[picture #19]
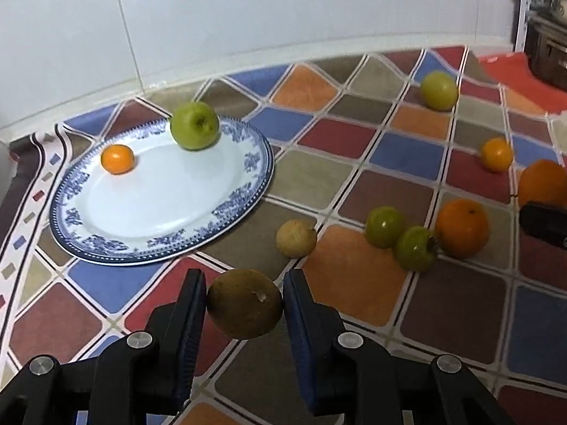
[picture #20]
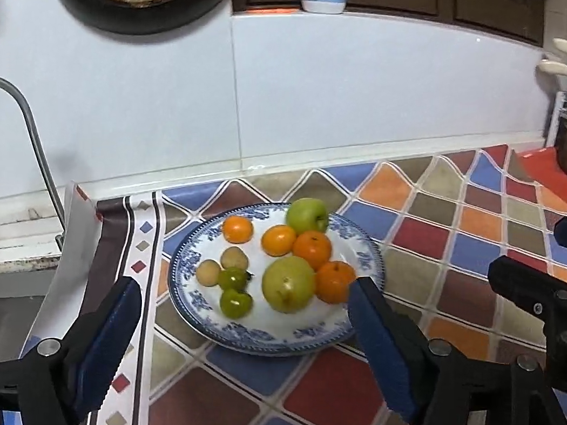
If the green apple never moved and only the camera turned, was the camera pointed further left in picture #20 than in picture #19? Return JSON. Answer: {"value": "yes"}
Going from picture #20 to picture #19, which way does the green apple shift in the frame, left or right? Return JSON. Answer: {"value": "left"}
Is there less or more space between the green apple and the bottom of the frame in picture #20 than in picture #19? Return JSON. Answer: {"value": "less"}
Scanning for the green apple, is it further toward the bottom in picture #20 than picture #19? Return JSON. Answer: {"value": "yes"}
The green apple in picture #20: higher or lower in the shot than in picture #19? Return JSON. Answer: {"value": "lower"}
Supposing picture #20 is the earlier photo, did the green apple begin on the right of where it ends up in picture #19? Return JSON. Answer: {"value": "yes"}
